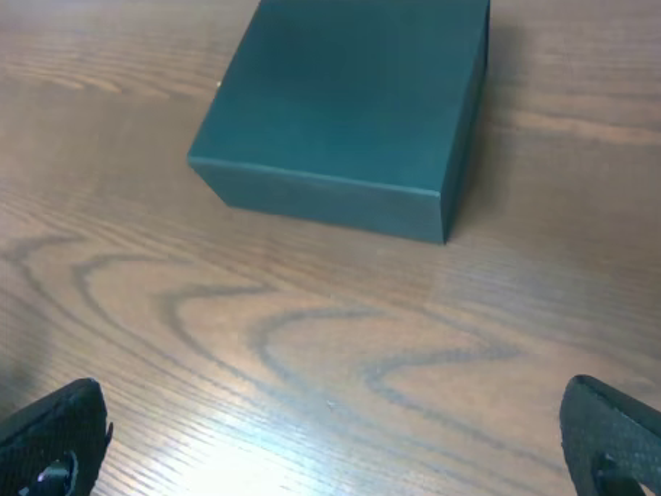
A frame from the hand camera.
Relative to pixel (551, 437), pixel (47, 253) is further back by 175 mm.
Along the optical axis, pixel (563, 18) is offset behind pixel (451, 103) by 104 mm.
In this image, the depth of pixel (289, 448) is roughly 344 mm.
